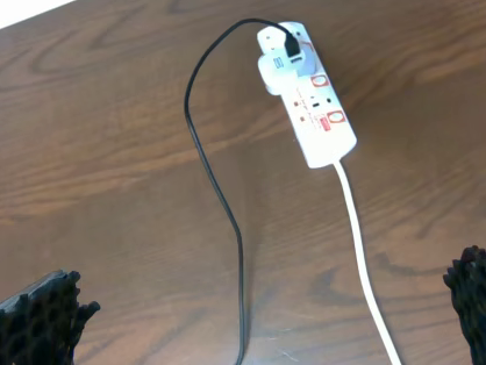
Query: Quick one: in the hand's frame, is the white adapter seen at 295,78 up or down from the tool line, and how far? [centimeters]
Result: It's 3.8 cm down in the gripper's frame.
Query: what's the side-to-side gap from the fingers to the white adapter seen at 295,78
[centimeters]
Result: 5.1 cm right or so.
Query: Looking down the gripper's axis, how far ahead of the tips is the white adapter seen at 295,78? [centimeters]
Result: 39.2 cm in the pointing direction.
